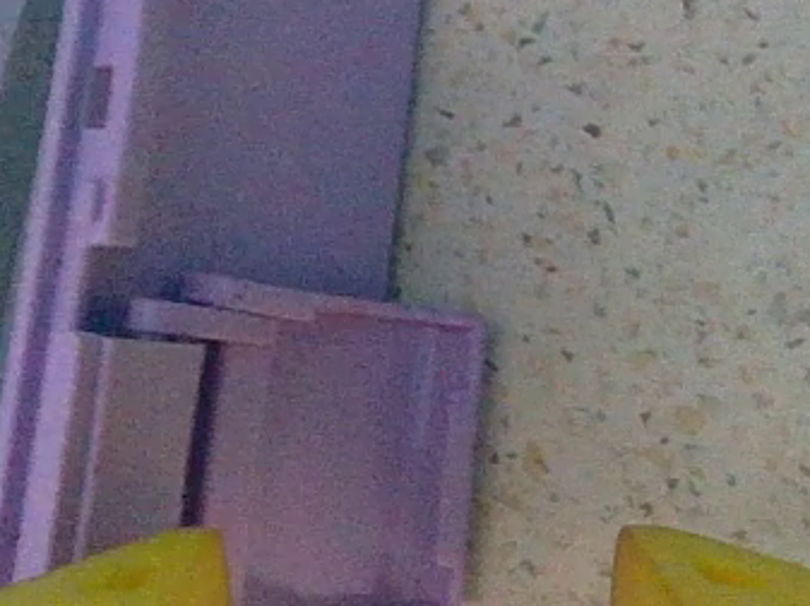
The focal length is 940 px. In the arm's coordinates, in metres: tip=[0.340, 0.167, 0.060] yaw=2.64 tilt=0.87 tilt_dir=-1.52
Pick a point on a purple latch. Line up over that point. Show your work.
Purple latch: at (342, 470)
Spot straight below the gripper: (598, 541)
Error right in the image ≈ -0.025 m
Error up in the image ≈ 0.009 m
Image right, in the arm's axes = (cos(yaw), sin(yaw)) = (cos(2.64), sin(2.64)) = (-0.877, 0.481)
Image up, in the arm's axes = (-sin(yaw), cos(yaw)) = (-0.481, -0.877)
Move = error right × image right + error up × image up = -0.025 × (-0.877, 0.481) + 0.009 × (-0.481, -0.877) = (0.018, -0.020) m
New position = tip + move = (0.340, 0.167) + (0.018, -0.020) = (0.358, 0.147) m
Distance to move = √(0.018² + (-0.020)²) = 0.027 m
Lined up already (within 0.02 m)? 0.027 ≥ 0.02, so no
